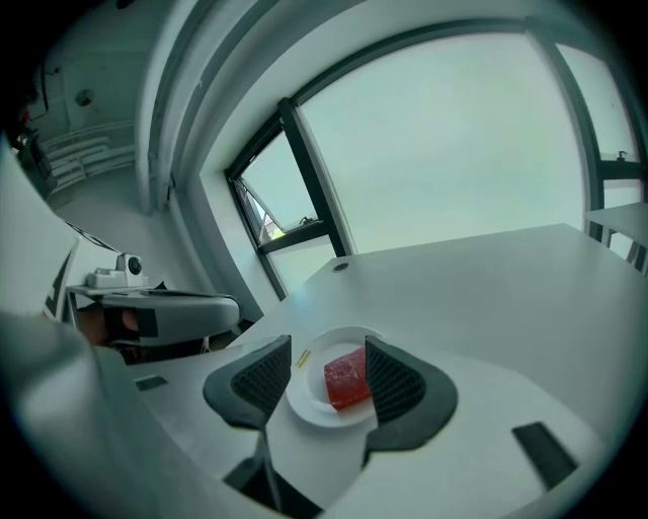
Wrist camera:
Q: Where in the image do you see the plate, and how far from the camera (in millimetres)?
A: (306, 393), 164 mm
